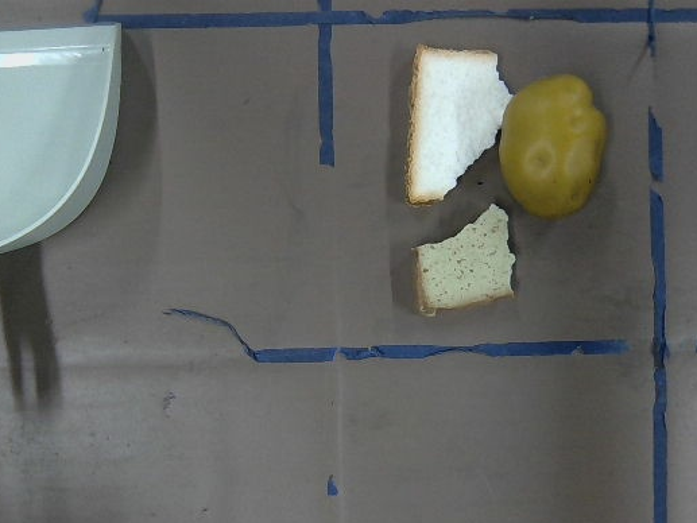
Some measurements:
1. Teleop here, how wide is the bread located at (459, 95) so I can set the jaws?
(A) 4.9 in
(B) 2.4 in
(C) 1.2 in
(B) 2.4 in
